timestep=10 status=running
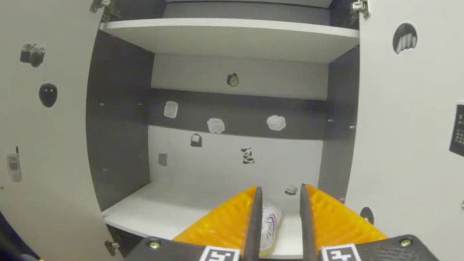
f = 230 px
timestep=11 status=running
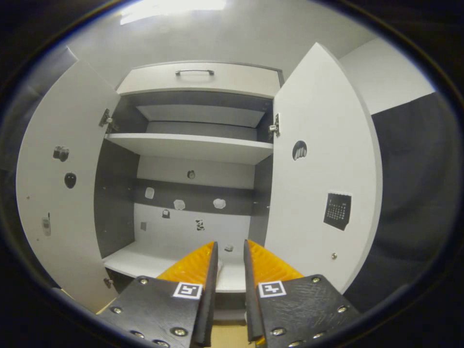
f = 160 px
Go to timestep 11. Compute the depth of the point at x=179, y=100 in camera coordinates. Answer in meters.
0.436
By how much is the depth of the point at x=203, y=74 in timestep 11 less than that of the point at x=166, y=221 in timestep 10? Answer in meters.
0.098
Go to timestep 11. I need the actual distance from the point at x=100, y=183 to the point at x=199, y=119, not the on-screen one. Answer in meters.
0.466
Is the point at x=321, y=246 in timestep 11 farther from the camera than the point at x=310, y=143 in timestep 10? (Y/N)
N
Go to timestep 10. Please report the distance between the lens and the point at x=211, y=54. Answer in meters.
0.568
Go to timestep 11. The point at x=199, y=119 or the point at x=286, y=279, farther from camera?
point at x=199, y=119
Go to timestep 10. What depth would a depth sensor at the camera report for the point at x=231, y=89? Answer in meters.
0.604
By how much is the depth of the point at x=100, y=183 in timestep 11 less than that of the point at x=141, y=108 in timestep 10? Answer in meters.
0.270
